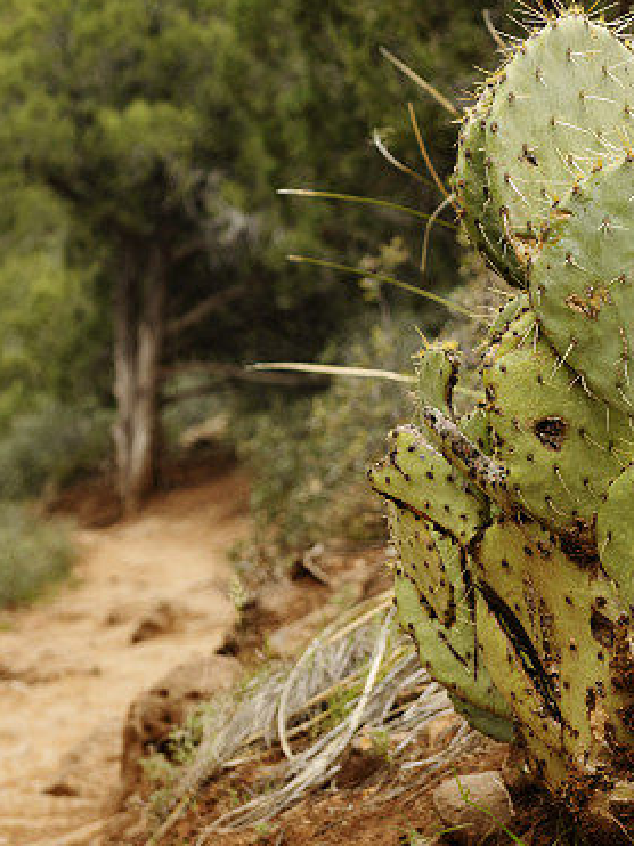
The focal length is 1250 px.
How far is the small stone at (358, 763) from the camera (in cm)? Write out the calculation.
Endpoints: (334, 781), (387, 739)
True size ≈ 15.0 cm
Size in pixels = sqrt((387 - 334)^2 + (781 - 739)^2) = 68 px
Distance from the camera = focal length * true size / size in pixels = 1250 * 15.0 / 68 = 275.7 cm
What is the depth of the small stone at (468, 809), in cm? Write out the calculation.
Endpoints: (433, 809), (513, 809)
True size ≈ 14.0 cm
Size in pixels = 513 - 433 = 80 px
Distance from the camera = focal length * true size / size in pixels = 1250 * 14.0 / 80 = 218.8 cm
